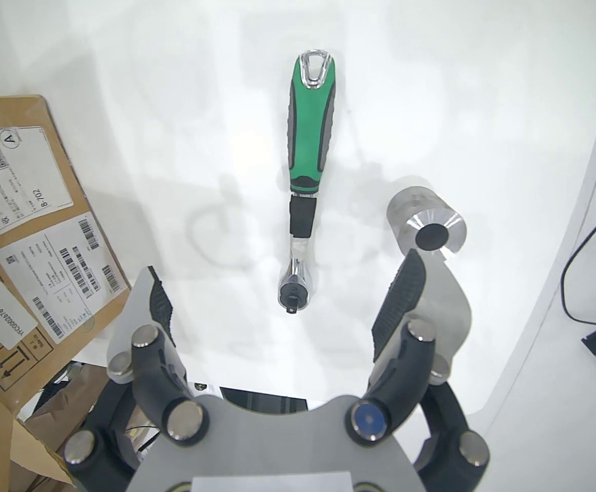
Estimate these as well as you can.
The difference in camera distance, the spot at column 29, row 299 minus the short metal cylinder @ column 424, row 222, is 4.1cm.
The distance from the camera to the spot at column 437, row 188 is 18.5cm.
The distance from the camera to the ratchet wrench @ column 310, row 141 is 16.0cm.
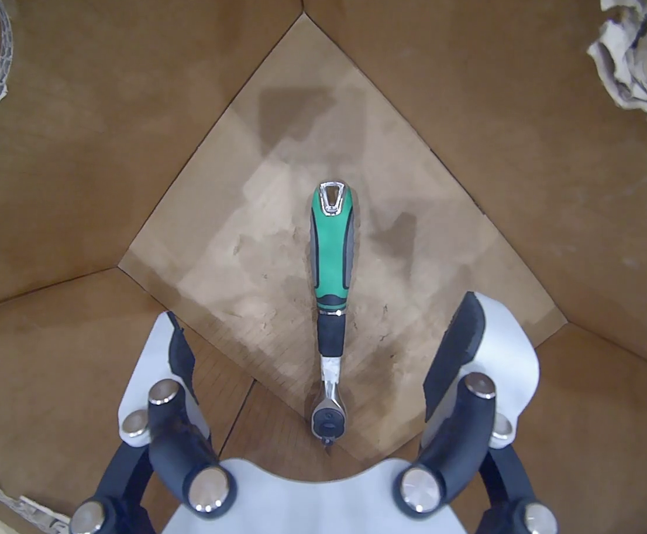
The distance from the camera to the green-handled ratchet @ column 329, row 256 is 18.8cm.
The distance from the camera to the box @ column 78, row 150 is 11.8cm.
